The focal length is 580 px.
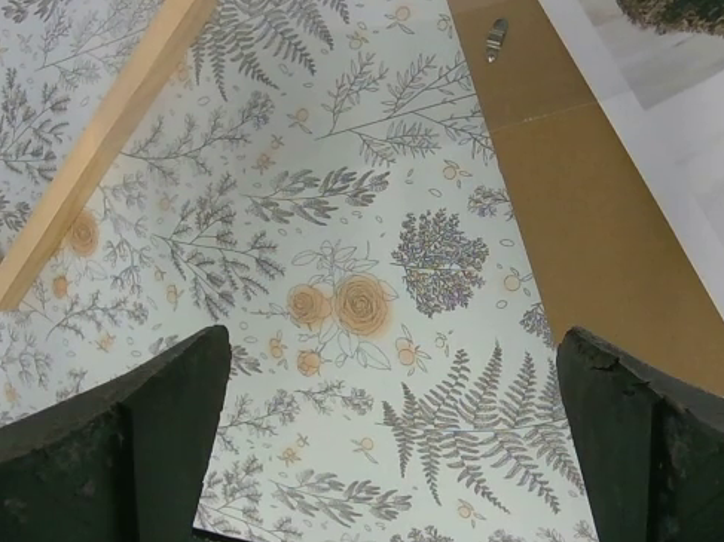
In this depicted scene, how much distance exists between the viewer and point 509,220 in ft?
1.049

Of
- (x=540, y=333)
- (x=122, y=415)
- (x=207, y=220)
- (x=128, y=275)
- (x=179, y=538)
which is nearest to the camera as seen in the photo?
(x=122, y=415)

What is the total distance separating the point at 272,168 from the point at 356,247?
0.081 meters

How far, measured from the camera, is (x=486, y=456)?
339 millimetres

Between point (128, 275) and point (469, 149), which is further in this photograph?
point (128, 275)

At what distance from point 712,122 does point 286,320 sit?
27.6 centimetres

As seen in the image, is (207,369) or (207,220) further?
(207,220)

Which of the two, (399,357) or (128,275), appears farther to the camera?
(128,275)

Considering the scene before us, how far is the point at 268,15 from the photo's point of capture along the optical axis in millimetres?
382

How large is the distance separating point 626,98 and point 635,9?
1.68 inches

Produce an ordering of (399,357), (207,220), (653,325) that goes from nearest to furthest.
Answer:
(653,325) < (399,357) < (207,220)

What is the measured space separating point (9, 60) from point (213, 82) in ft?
0.742

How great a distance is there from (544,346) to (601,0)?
0.181 m

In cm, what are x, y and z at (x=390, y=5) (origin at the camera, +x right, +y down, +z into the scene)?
(1.7, -15.6, 34.1)

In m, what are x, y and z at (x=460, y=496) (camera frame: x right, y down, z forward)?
(0.060, 0.137, 0.350)

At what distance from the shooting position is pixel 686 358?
0.924 feet

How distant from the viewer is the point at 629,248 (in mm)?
289

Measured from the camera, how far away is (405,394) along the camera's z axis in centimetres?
36.1

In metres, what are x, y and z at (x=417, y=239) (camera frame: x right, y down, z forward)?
(0.033, -0.019, 0.347)

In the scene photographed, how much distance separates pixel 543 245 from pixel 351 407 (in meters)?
0.163

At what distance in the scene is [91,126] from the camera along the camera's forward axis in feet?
1.442

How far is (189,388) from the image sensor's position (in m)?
0.125

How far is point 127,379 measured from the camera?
111 millimetres
